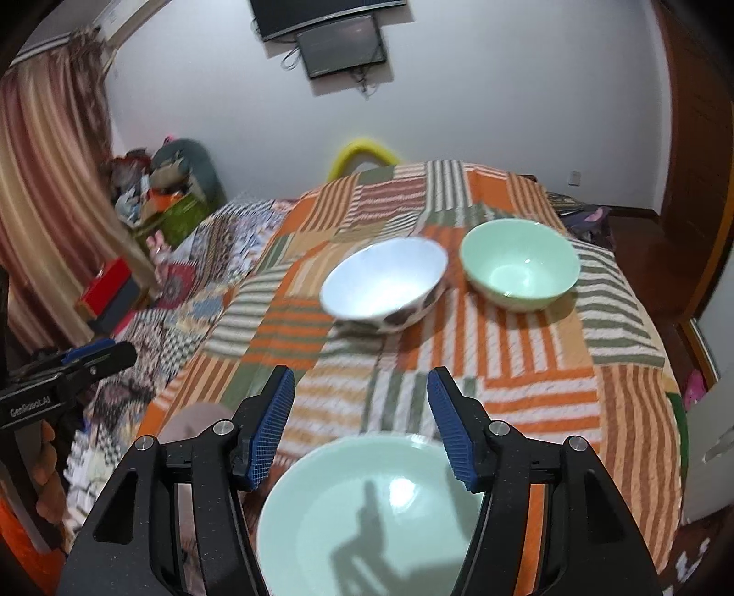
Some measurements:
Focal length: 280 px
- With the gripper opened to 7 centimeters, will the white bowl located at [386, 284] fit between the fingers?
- no
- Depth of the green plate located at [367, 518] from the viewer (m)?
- 0.183 meters
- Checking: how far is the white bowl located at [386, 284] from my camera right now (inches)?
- 14.0 inches
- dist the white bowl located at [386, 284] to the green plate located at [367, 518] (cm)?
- 26.5 centimeters
